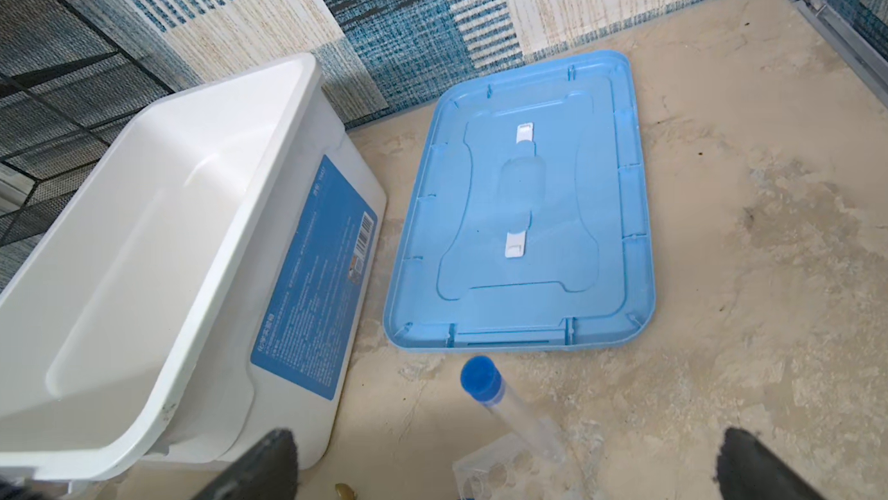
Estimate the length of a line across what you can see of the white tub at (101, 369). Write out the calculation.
Real size ≈ 29.4 cm
Edge pixels: (58, 217), (332, 422)
Size in pixels = √((332 − 58)² + (422 − 217)²) = 342 px
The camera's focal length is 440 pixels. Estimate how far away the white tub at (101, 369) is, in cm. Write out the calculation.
Distance from the camera = focal length × real size / size in pixels = 440 × 29.4 / 342 = 37.8 cm
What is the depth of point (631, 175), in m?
0.414
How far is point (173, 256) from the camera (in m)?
0.451
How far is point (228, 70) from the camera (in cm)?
58.8
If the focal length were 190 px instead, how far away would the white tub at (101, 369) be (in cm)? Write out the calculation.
Distance from the camera = focal length × real size / size in pixels = 190 × 29.4 / 342 = 16.3 cm
